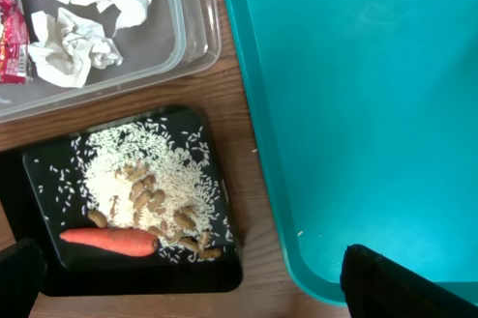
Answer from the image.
Input: How much left-right adjustment before the fingers are lined up with the black tray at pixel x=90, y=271 in centimeters? Positive means right.
Output: -13.2
Input: How far forward of the tool tip is the carrot, along the tool axis in centimeters?
Output: 19.2
Input: How far is the black tray displaced vertically from the end effector's aim, in the end effector frame in centimeters? Use signs: + is down.
Output: 25.0
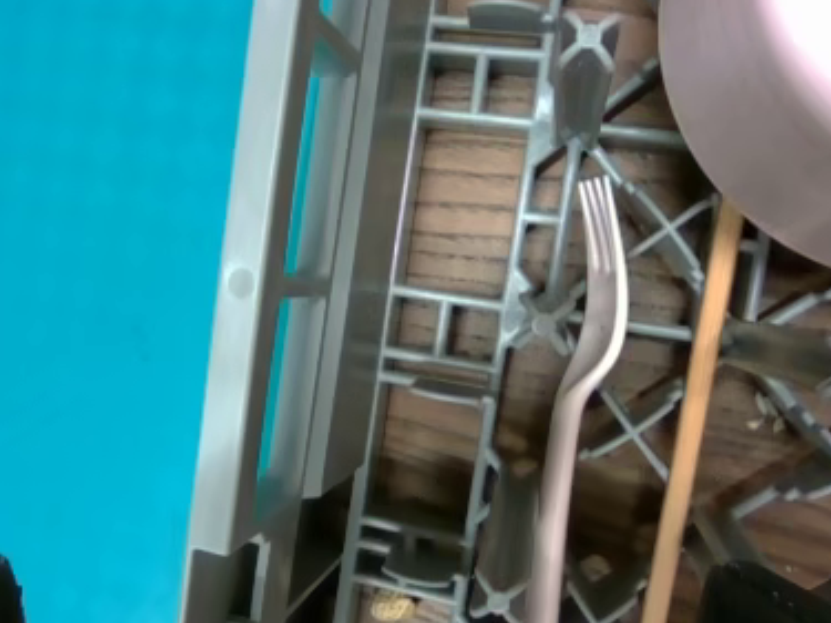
Input: How much left-right adjustment before the fingers are lined up with the fork in centimeters? Count right as positive.
Output: 6.1
Input: How far forward of the tool tip is the fork, along the tool axis in centimeters?
Output: 9.9
Input: How far is the fork displaced vertically from the end effector's aim, in the end effector frame in centimeters? Count down as positive.
Output: -0.7
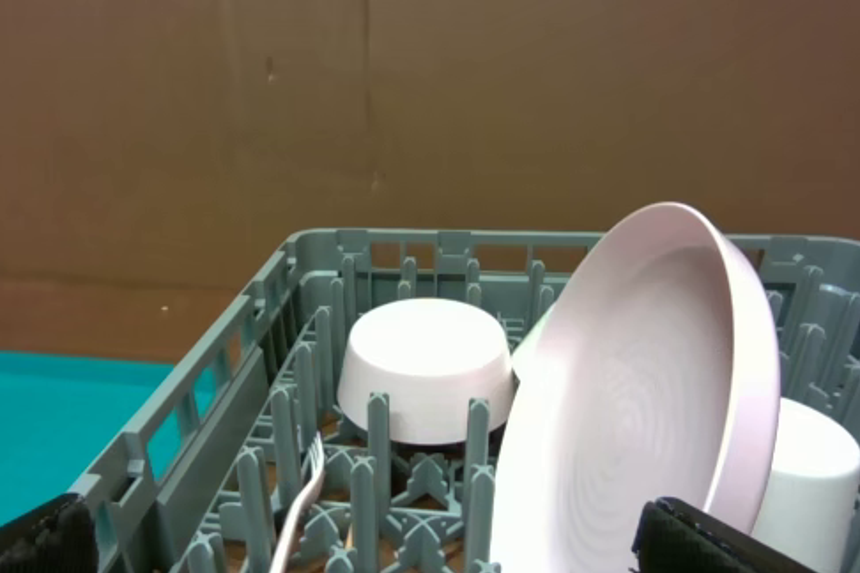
Input: How much left-right adjustment before the fingers are lined up with the plate at pixel x=641, y=425 in centimeters? Positive means right.
Output: 11.4
Input: How far forward of the tool tip is the plate at pixel x=641, y=425, along the tool axis in centimeters?
Output: 12.7
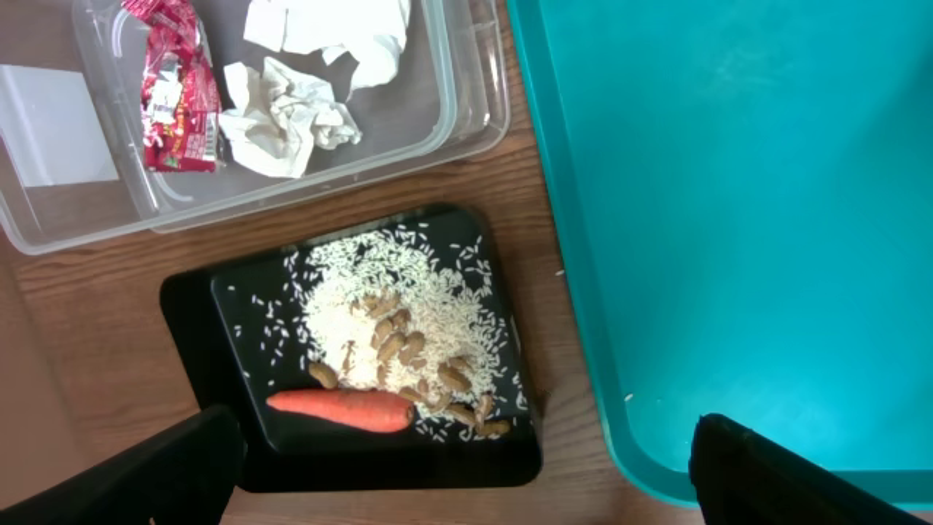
Input: How much left-right adjustment before the fingers are lined up with the carrot in centimeters? Positive means right.
Output: -6.8
Input: How far forward of the tool tip is the red wrapper, along the tool axis in centimeters?
Output: 27.4
